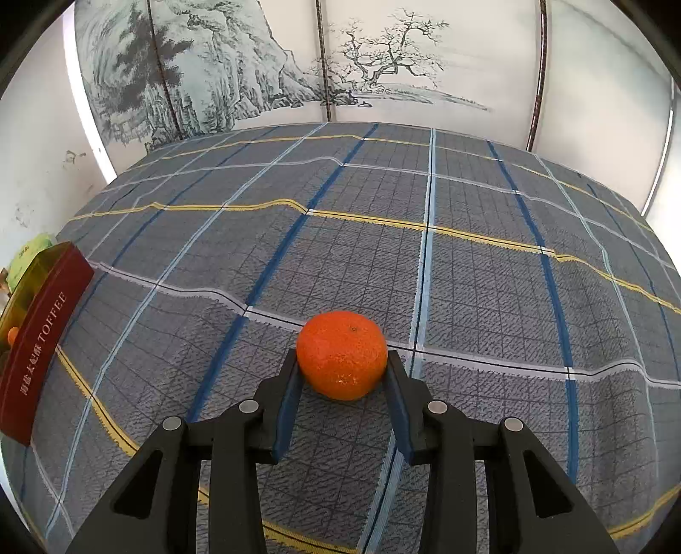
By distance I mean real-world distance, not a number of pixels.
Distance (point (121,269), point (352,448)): 27.0 centimeters
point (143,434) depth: 10.0 centimeters
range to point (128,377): 12.5 centimeters
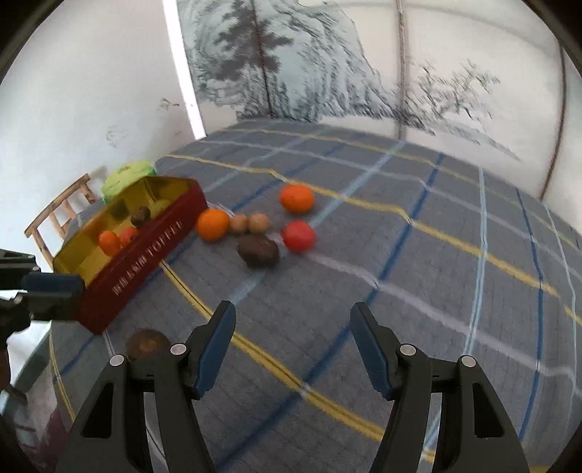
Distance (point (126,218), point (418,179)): 51.6 centimeters
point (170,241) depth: 24.6 centimeters
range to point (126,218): 32.3 centimeters
